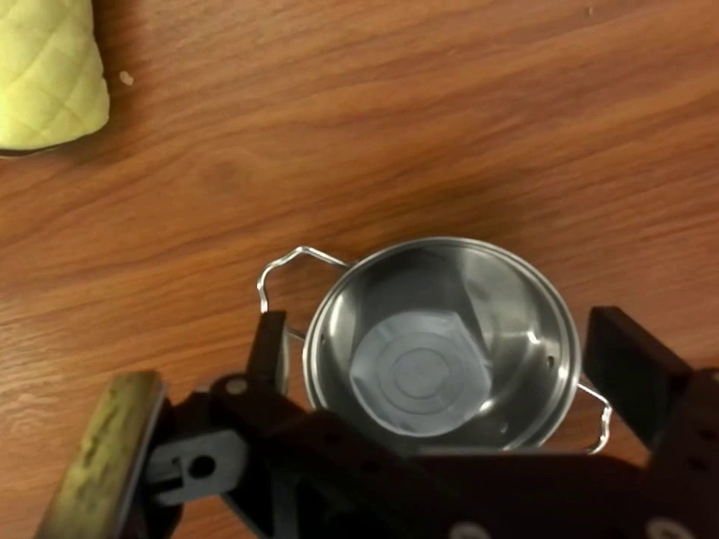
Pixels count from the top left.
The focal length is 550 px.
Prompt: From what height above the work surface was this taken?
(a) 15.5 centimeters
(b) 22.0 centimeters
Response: (b)

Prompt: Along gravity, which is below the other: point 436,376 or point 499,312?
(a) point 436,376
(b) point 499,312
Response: (b)

